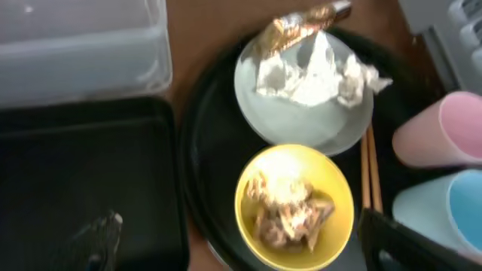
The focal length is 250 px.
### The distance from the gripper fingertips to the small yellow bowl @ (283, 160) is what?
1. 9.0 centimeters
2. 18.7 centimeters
2

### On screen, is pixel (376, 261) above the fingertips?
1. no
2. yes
1

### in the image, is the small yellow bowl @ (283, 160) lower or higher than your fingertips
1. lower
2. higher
2

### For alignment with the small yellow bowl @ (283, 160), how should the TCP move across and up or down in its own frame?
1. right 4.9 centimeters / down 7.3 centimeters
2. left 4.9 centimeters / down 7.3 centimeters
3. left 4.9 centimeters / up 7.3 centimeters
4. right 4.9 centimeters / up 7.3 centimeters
1

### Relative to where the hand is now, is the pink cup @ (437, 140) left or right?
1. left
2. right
2

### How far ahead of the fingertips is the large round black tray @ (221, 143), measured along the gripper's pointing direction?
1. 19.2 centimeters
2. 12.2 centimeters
1

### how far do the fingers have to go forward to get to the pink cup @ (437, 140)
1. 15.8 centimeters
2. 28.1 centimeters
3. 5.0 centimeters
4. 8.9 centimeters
1

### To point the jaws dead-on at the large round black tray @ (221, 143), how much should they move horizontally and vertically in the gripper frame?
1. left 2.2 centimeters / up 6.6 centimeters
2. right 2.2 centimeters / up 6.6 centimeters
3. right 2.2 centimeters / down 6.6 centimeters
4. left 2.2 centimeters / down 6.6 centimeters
4

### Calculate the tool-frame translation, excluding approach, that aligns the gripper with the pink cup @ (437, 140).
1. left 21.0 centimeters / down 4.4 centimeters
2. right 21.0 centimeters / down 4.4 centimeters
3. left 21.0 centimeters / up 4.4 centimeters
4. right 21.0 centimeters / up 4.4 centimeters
2

